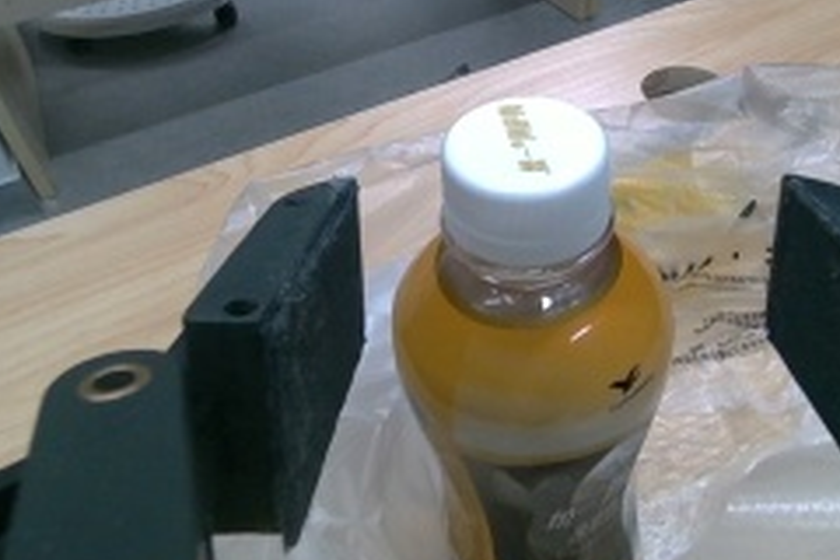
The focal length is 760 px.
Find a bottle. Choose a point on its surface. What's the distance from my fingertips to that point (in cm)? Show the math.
Where the fingertips would meet: at (559, 232), depth: about 11.2 cm
Bottle: at (530, 306), depth: about 13.7 cm
Forward = object depth - fingertip depth = 13.7 - 11.2 = 2.5 cm
Right of the fingertips: about -0.3 cm
Down from the fingertips: about 1.5 cm
Straight-line distance = sqrt(forward^2 + right^2 + down^2) = sqrt(2.5^2 + (-0.3)^2 + 1.5^2) = 2.9 cm
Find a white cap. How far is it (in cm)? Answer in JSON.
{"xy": [530, 204], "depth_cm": 12.4}
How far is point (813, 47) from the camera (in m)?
0.467
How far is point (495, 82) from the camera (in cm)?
45.7
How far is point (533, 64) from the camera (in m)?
0.468
